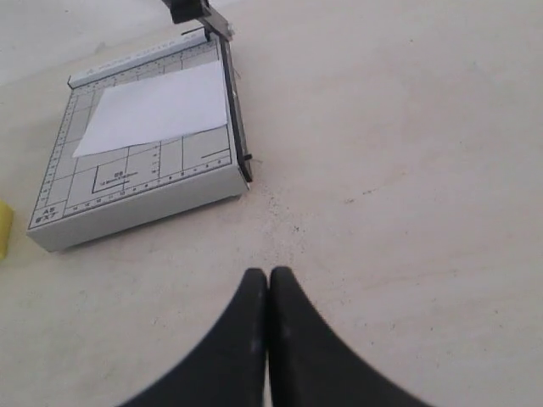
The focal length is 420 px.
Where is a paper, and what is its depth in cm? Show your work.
Location: (180, 103)
Endpoints: (88, 125), (225, 92)
Apparent size = √((225 − 88)² + (125 − 92)²) = 141 px
Actual size ≈ 13.8 cm
Depth = focal length × actual size ÷ apparent size = 420 × 13.8 ÷ 141 = 41.1 cm
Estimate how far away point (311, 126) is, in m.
0.365
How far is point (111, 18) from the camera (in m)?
0.571
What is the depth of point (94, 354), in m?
0.283
